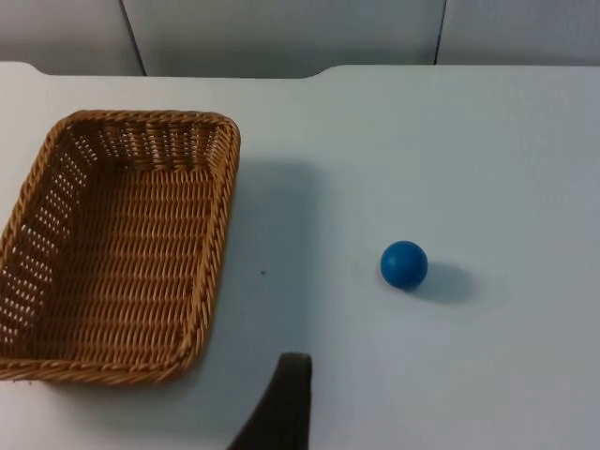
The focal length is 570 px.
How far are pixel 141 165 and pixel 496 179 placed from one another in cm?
37.7

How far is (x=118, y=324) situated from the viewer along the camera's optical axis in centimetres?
50.8

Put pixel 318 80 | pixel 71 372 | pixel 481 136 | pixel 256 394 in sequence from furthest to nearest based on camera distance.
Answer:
pixel 318 80 > pixel 481 136 > pixel 256 394 > pixel 71 372

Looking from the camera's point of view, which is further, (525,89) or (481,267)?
(525,89)

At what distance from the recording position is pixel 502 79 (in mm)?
694

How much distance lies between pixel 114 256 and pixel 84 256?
0.095ft

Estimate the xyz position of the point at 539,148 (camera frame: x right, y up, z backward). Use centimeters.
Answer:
(25.9, 10.0, -62.2)

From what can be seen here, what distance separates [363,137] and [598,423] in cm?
36.5

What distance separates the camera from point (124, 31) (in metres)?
0.73

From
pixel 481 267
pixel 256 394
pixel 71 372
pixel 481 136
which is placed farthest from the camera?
pixel 481 136

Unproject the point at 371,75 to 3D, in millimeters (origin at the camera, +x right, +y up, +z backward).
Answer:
(89, 206, -711)

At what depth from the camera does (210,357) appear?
0.49m

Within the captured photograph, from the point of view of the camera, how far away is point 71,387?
485 millimetres

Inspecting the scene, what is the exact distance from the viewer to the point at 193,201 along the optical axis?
588 mm

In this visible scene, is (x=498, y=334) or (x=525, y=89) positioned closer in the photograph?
(x=498, y=334)

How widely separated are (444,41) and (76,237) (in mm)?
490

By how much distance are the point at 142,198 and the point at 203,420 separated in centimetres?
24.7

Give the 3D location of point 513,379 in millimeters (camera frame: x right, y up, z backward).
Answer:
(174, -113, -470)

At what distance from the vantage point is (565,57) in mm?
718

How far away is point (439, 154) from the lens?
62.5 cm

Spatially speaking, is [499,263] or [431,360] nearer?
[431,360]

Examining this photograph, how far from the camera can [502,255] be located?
542mm

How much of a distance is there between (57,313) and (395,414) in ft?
1.01
